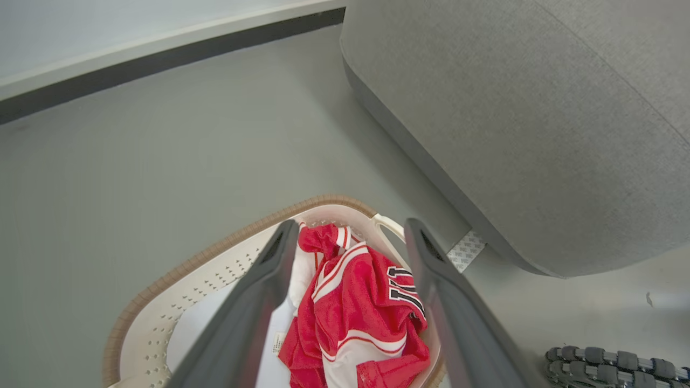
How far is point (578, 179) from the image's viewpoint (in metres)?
0.283

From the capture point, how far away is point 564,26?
10.02 inches

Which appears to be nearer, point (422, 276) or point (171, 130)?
point (422, 276)

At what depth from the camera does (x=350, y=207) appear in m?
0.318

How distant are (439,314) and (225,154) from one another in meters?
0.488

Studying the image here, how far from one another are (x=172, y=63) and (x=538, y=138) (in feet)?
2.125

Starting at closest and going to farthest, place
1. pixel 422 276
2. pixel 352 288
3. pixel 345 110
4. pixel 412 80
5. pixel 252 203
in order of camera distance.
pixel 422 276 → pixel 352 288 → pixel 412 80 → pixel 252 203 → pixel 345 110

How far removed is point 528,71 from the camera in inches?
10.87

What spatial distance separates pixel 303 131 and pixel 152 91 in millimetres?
304

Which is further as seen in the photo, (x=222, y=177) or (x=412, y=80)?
(x=222, y=177)

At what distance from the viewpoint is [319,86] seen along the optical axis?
1.955 ft

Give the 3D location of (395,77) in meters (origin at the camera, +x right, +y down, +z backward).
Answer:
(0.080, -0.201, -0.408)

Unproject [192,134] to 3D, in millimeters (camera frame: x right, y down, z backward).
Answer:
(-281, -132, -481)

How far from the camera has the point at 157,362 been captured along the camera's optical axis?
253 millimetres

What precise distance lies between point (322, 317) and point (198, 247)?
0.235 meters

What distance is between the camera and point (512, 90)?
292 millimetres

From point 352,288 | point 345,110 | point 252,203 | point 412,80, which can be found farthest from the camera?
point 345,110

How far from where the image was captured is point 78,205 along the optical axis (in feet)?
1.278

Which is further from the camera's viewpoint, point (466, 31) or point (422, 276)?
point (466, 31)

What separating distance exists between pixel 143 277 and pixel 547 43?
57.7 centimetres

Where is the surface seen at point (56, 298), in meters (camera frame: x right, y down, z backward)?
(-0.390, 0.125, -0.335)

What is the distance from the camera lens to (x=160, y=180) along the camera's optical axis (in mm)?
433

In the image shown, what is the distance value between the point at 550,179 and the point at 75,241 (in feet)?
2.119
